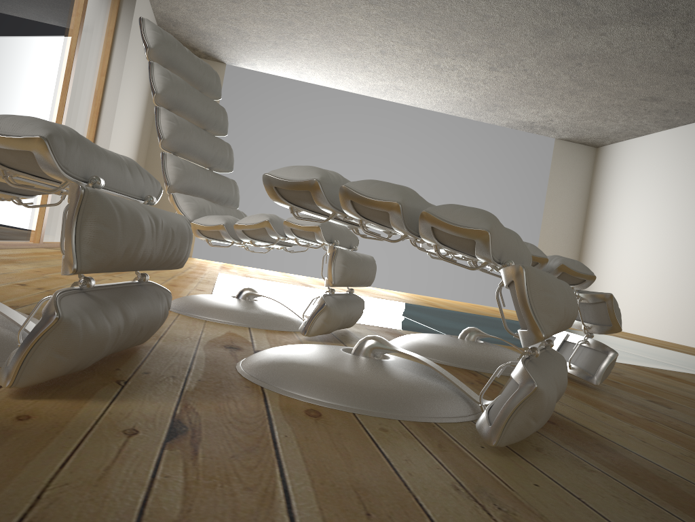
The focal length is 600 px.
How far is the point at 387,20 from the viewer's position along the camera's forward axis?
5363mm

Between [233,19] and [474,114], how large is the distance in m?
3.43

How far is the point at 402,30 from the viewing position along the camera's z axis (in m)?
5.53

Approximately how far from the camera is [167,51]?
83.4 inches

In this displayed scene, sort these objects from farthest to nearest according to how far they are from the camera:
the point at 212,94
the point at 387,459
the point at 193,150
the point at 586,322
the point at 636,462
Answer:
the point at 212,94 > the point at 193,150 > the point at 586,322 > the point at 636,462 > the point at 387,459

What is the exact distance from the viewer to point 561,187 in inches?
331

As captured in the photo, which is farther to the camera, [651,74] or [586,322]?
[651,74]

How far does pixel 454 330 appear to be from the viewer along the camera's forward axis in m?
3.17

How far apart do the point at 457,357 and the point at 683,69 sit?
4.76 m

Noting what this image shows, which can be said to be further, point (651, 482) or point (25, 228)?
point (25, 228)

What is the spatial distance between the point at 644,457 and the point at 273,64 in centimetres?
678

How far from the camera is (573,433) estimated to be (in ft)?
3.90

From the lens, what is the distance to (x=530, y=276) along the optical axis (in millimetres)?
939

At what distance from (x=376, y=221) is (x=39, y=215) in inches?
147

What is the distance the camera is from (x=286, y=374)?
3.76 ft

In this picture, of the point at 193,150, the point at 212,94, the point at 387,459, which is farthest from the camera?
the point at 212,94

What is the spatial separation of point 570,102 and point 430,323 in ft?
14.5

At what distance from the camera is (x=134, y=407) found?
34.1 inches

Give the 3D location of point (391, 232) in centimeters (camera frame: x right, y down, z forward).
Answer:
(11, -2, 148)

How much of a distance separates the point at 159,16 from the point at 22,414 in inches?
246

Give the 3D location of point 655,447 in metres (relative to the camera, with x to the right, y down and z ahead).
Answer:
(0.61, 0.40, 1.18)

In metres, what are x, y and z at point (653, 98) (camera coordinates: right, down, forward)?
(3.14, -1.48, 6.17)

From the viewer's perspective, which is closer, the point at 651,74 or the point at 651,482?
the point at 651,482
